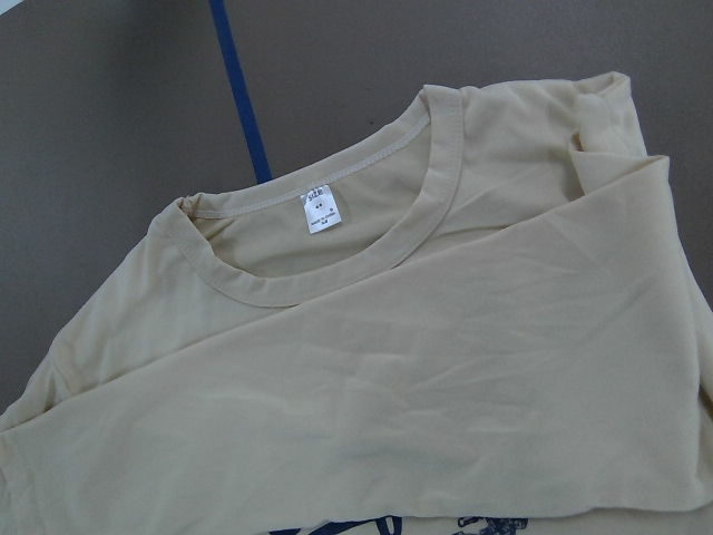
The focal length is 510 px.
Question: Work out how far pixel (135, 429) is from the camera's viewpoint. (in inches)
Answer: Roughly 12.6 in.

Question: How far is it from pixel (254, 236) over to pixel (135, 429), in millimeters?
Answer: Estimated: 141 mm.

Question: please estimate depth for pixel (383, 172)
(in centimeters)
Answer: Close to 29.7 cm.

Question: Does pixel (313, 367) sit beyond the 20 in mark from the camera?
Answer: no

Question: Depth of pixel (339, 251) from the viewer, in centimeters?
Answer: Roughly 30.0 cm.

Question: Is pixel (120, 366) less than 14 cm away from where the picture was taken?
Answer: no

